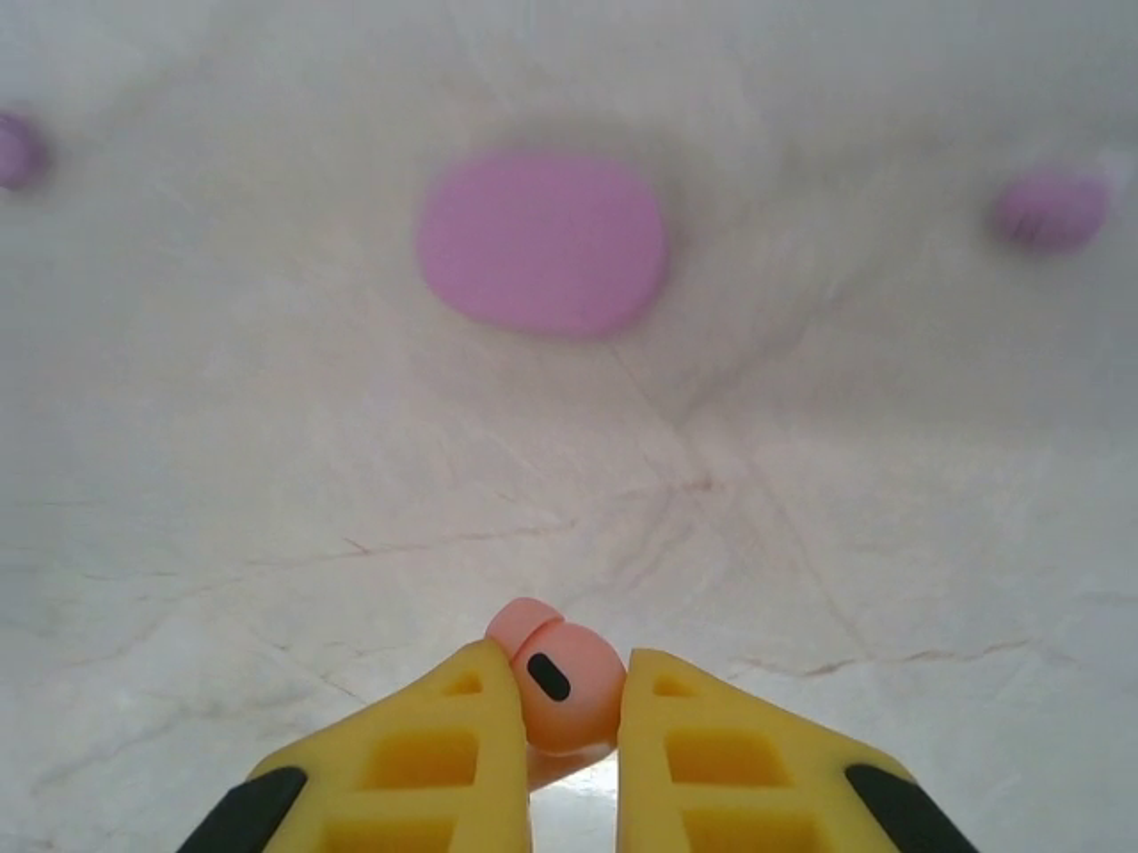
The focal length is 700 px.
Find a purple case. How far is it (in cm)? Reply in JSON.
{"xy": [543, 240], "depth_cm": 16.0}
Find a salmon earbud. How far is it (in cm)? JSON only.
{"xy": [573, 683], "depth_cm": 8.0}
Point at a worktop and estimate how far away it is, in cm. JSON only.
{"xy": [269, 446], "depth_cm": 20.1}
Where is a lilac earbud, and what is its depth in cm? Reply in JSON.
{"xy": [1049, 208], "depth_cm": 15.6}
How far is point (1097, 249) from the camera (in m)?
0.158
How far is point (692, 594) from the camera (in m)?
0.178
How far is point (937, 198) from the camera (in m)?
0.165
